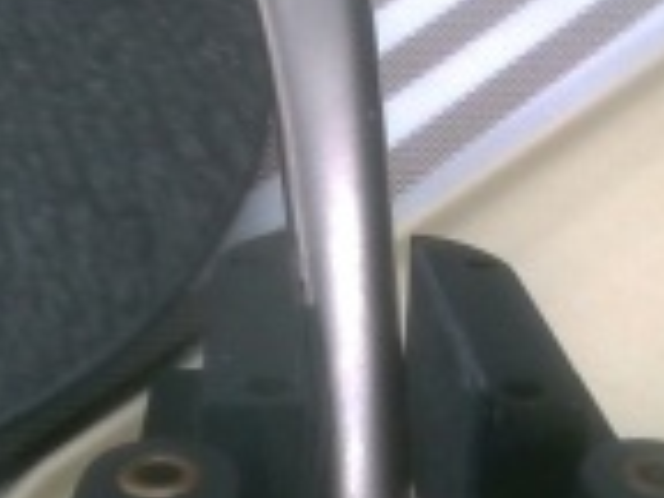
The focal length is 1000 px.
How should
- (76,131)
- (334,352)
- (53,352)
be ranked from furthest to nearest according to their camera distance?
(76,131) → (53,352) → (334,352)

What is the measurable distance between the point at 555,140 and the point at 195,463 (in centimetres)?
18.3

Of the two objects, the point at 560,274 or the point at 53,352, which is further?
the point at 560,274

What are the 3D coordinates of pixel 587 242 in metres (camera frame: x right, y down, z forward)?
(0.059, -0.002, 0.238)

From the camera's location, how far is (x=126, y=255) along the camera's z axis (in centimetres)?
20.3

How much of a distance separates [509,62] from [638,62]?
0.114ft

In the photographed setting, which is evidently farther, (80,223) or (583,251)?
(583,251)

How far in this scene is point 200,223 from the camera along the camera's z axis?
20.6 centimetres

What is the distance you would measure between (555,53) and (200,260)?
0.392 feet

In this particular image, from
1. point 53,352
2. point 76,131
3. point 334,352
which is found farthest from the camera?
point 76,131

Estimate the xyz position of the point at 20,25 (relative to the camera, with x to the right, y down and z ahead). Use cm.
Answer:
(-7.4, -5.3, 23.2)

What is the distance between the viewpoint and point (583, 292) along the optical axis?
23.1cm

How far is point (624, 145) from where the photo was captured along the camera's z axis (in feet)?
0.82

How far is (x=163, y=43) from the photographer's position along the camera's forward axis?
230 millimetres

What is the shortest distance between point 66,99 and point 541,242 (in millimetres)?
114

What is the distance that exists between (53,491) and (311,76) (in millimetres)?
114

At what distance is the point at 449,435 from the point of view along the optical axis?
0.272ft

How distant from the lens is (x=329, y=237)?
97mm

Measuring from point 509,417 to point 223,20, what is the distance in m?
0.17

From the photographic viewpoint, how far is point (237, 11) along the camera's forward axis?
234 millimetres

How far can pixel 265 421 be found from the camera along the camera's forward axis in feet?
0.26

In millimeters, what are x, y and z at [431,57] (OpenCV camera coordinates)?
(25, -49, 260)
